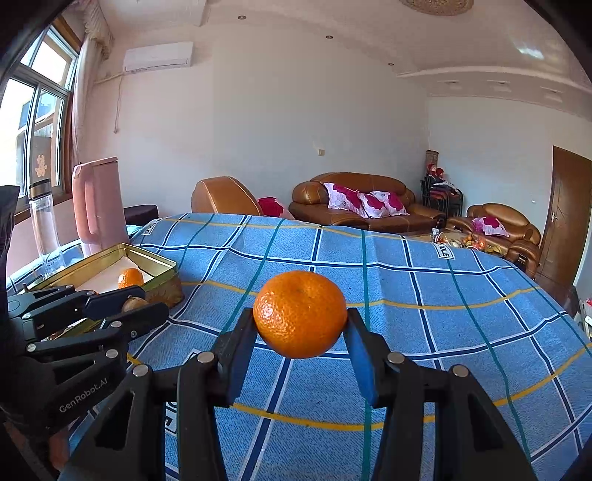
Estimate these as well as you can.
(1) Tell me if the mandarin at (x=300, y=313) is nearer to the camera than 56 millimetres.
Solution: No.
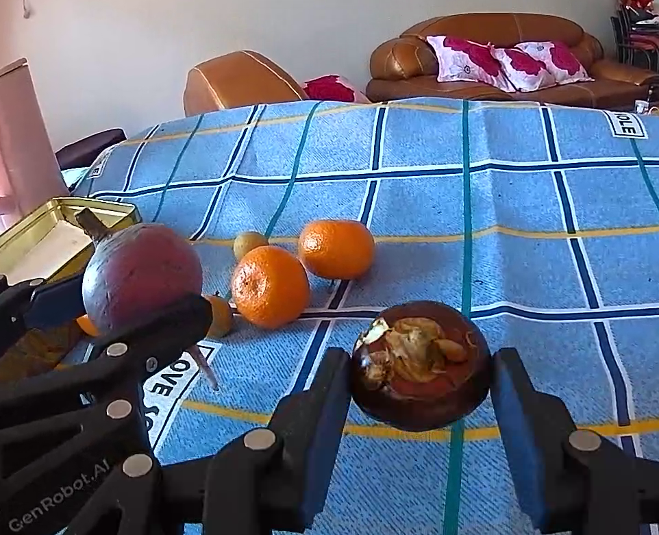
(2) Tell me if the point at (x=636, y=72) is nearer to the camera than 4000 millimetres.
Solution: Yes.
